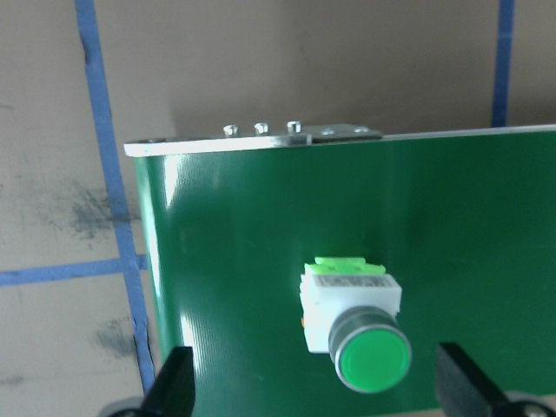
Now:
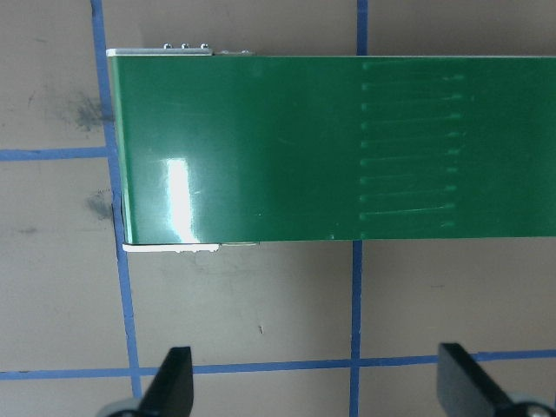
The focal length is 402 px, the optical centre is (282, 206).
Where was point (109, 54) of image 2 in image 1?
[131, 150]
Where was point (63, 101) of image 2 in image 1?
[49, 196]
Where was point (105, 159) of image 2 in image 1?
[120, 276]
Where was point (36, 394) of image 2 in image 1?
out of view
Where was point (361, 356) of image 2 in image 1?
out of view
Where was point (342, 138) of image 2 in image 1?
[512, 257]
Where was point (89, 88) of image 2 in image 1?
[87, 175]
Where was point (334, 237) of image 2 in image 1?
hidden
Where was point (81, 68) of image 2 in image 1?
[73, 145]
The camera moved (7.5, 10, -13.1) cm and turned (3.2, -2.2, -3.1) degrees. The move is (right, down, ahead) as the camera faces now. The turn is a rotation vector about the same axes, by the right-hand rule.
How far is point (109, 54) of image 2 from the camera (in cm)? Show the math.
Match in image 1: (131, 150)
Lens distortion: small
Without the rotation = (131, 150) rotated by (-3.2, 2.2, 3.1) degrees = (152, 166)
Disparity in y = 166 − 54 = 112 px
Pixels from centre = 166 − 206 = -40 px
Depth = (focal length × move down − pixels from centre × move ahead) ÷ disparity = (402 × 10 − (-40) × (-13.1)) ÷ 112 = (4020 − 524) ÷ 112 = 3496 ÷ 112 = 31.2 cm
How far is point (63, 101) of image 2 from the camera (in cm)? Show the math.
Match in image 1: (49, 196)
Lens distortion: small
Without the rotation = (49, 196) rotated by (-3.2, 2.2, 3.1) degrees = (70, 207)
Disparity in y = 207 − 101 = 106 px
Pixels from centre = 207 − 206 = 1 px
Depth = (focal length × move down − pixels from centre × move ahead) ÷ disparity = (402 × 10 − 1 × (-13.1)) ÷ 106 = (4020 − (-13.1)) ÷ 106 = 4033.1 ÷ 106 = 38.0 cm
